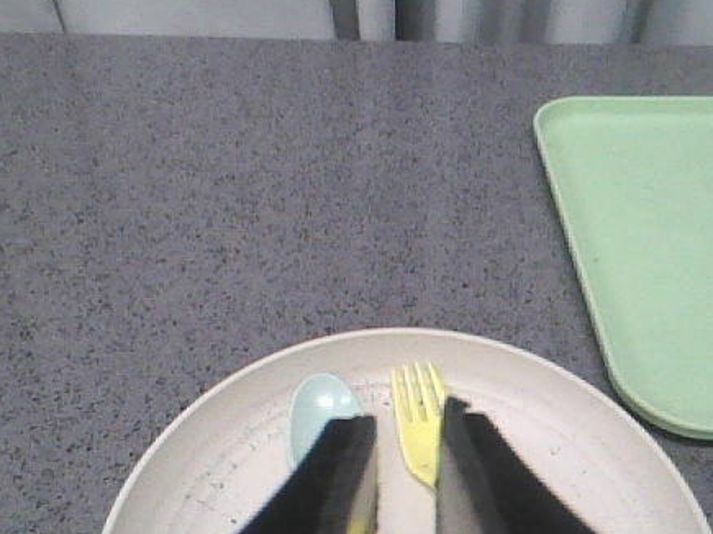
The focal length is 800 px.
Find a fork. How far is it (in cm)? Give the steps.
Location: (417, 385)
Endpoints: (418, 362), (418, 479)
Span in pixels = 479 − 362 = 117 px
Physical span ≈ 4.9 cm
Depth = focal length × physical span / span in pixels = 800 × 4.9 / 117 = 33.5 cm
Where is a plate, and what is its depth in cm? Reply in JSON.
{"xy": [217, 462], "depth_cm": 30.2}
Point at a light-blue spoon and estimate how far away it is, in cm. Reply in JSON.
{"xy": [323, 398], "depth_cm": 31.9}
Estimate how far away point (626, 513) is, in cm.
29.3
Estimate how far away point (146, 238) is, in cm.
41.4
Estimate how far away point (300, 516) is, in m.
0.086
